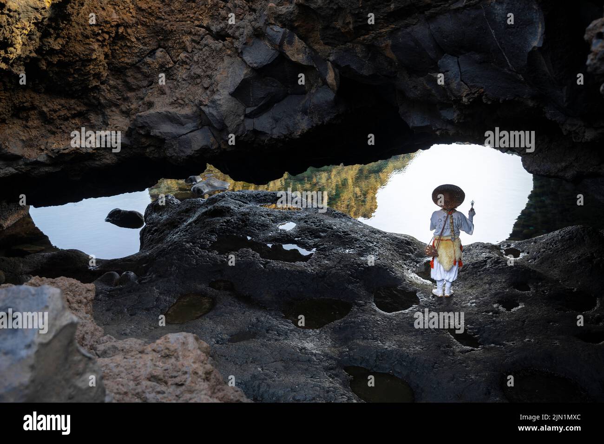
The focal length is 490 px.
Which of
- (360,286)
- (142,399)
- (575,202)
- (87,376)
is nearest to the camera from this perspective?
(87,376)

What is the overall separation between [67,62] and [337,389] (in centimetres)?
578

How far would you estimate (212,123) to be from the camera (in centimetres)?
759

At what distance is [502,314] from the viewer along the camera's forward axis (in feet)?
19.5

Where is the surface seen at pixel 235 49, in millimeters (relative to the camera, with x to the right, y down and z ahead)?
(-988, -2576, 7336)

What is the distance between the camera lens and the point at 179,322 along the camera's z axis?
238 inches

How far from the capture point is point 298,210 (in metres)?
10.1

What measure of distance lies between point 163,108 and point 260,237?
8.68ft

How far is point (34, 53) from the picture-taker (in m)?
6.49

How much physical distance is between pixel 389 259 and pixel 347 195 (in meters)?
7.27

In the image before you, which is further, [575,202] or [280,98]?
[575,202]

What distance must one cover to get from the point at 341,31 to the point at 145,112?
3418 millimetres

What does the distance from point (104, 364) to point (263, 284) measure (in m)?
3.74

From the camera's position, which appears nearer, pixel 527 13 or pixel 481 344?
pixel 527 13

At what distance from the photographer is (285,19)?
600cm

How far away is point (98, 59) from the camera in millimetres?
7199

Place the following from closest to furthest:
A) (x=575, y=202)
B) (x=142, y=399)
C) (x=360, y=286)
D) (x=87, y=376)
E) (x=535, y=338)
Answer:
(x=87, y=376) → (x=142, y=399) → (x=535, y=338) → (x=360, y=286) → (x=575, y=202)

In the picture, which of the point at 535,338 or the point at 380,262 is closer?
the point at 535,338

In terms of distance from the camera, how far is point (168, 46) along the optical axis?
7633 mm

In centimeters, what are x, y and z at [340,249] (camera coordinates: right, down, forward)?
(61, 44, 782)

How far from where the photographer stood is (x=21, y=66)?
651cm

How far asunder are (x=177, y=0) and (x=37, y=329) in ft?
21.3

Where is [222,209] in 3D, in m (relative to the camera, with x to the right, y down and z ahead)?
(-1.55, -0.24, 9.60)
